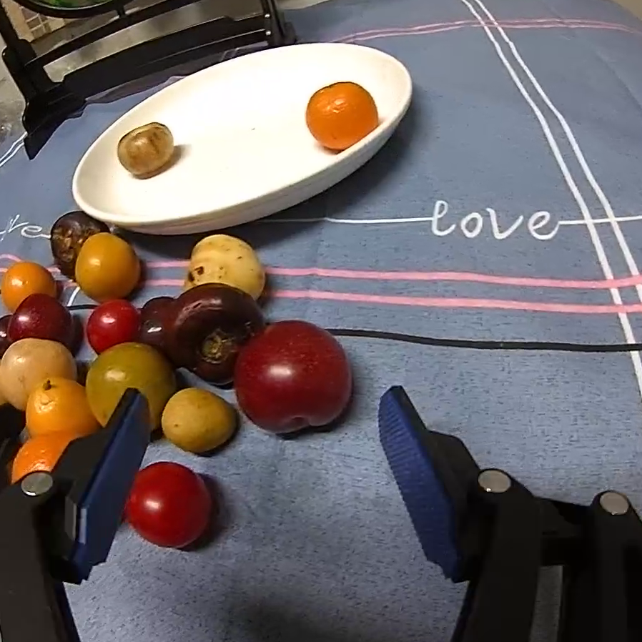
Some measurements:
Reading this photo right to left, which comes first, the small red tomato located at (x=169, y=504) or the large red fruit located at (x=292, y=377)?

the large red fruit

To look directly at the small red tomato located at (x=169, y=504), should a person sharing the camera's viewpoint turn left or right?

left

